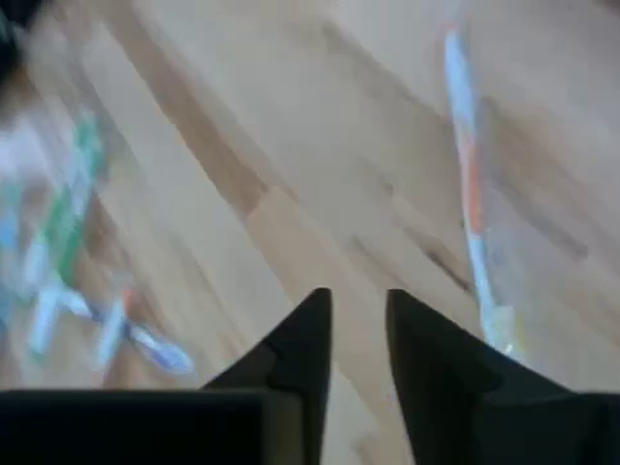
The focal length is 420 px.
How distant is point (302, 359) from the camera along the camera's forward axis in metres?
0.068

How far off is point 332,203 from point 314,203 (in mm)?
12

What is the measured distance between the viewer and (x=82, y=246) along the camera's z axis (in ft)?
1.179

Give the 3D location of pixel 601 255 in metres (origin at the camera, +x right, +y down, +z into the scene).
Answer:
(0.128, 0.010, 0.181)

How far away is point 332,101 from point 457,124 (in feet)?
0.259

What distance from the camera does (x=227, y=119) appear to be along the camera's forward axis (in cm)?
29.9

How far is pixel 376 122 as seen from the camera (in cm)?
24.3

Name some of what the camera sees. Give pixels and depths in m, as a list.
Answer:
- toothbrush (472,181): 0.212 m

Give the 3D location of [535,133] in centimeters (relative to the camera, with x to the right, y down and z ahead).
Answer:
(11.0, -4.8, 20.1)

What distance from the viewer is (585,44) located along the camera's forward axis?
0.195 m

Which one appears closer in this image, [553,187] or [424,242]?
[553,187]

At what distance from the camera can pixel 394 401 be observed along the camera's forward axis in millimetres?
215

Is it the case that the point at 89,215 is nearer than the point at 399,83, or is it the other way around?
the point at 399,83

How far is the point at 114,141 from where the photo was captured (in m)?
0.359

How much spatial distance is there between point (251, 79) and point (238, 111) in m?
0.024

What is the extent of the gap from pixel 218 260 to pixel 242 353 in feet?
0.208

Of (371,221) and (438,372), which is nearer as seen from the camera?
(438,372)

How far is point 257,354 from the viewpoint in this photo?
0.229 ft
